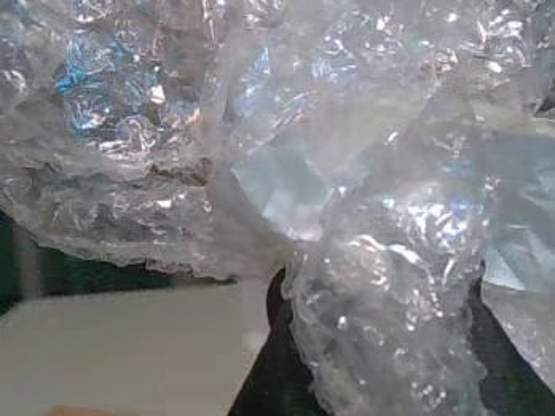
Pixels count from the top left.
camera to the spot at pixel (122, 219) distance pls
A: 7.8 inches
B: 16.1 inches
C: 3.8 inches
C
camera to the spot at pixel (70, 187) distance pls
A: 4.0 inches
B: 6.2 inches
A
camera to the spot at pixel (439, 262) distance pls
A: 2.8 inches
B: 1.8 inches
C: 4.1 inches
A
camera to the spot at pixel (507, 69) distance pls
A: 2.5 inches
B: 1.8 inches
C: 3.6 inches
C
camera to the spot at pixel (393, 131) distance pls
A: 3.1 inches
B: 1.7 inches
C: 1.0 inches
A
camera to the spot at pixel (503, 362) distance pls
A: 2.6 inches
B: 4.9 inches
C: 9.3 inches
A
